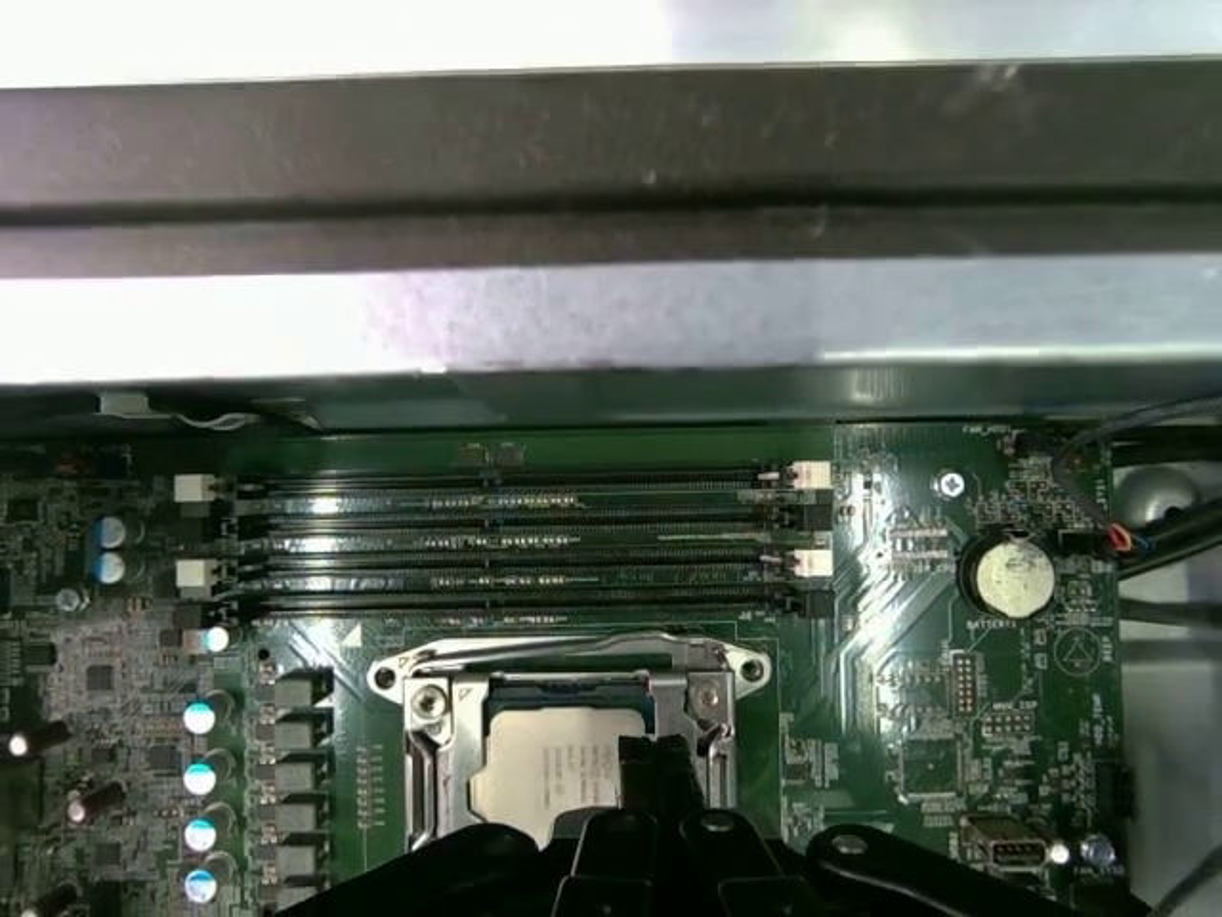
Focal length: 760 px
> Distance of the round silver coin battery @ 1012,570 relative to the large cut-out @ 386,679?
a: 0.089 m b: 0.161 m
b
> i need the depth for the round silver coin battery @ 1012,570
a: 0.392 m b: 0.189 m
b
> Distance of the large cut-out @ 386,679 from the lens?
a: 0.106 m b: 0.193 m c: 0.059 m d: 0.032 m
b
